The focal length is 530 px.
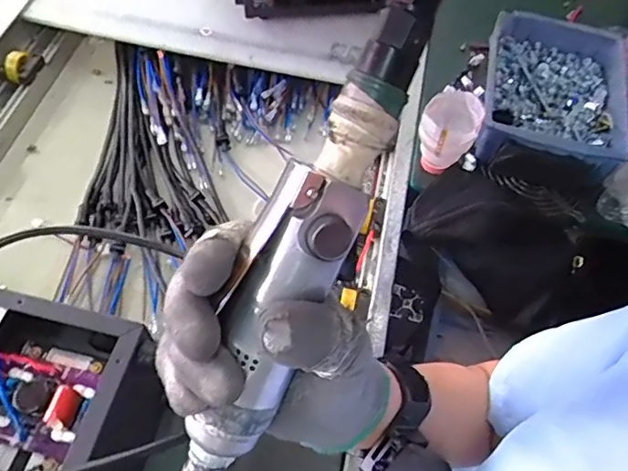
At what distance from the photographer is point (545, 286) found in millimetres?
634

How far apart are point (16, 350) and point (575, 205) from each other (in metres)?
0.636

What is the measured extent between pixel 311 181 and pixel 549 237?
0.479 meters

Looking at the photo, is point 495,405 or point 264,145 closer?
point 495,405

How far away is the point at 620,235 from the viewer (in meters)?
0.682

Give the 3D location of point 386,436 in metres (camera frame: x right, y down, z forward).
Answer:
(0.045, 0.124, 0.324)

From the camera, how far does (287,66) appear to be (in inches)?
31.32

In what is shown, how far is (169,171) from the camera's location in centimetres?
77.2

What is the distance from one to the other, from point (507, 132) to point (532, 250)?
14.3 centimetres

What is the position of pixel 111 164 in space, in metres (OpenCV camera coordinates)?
(-0.290, -0.101, 0.757)

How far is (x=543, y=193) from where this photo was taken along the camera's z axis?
0.680 m

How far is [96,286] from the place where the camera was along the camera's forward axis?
0.674 meters

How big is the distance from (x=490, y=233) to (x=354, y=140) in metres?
0.424

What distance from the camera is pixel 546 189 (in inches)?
26.73

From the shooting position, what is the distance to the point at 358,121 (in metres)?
0.212

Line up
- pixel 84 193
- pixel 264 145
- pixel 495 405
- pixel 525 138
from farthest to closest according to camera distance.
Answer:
pixel 264 145 > pixel 84 193 > pixel 525 138 > pixel 495 405

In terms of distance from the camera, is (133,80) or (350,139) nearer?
(350,139)

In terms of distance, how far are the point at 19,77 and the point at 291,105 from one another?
0.412 meters

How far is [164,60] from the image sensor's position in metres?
0.826

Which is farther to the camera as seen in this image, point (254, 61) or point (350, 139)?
point (254, 61)

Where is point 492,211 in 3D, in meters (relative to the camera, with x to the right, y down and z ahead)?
(0.195, -0.026, 0.577)

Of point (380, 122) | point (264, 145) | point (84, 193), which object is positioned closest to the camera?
point (380, 122)

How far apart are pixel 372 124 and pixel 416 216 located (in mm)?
387
